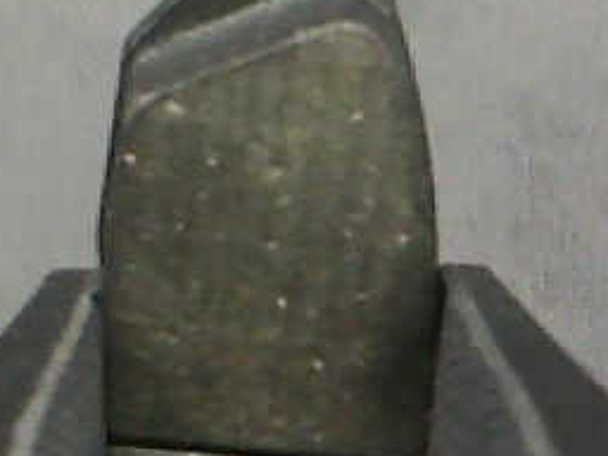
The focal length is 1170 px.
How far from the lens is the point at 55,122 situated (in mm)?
396

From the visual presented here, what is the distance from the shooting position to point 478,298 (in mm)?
120

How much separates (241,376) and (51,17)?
306 mm

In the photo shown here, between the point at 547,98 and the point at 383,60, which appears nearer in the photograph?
the point at 383,60

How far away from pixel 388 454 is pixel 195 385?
21 mm

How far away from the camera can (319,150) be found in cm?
11.9

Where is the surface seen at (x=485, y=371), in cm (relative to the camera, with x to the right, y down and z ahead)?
(1.6, 1.2, 10.7)

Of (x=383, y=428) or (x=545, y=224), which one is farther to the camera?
(x=545, y=224)

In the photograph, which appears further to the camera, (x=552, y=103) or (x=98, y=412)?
(x=552, y=103)

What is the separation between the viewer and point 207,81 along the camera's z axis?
117mm

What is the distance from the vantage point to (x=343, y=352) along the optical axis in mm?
124

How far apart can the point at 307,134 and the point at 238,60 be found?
1.0cm

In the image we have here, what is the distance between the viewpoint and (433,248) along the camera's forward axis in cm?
12.2

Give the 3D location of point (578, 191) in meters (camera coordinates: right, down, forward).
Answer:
(0.089, -0.012, 0.390)

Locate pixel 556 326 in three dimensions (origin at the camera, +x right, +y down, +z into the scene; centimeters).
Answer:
(7.9, 3.0, 38.0)

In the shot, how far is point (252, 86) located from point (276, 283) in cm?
2.0

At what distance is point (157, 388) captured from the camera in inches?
4.88

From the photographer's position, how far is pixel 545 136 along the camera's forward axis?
0.395 m

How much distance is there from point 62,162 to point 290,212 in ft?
0.936

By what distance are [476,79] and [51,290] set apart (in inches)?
11.66

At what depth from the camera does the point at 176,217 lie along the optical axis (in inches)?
4.70
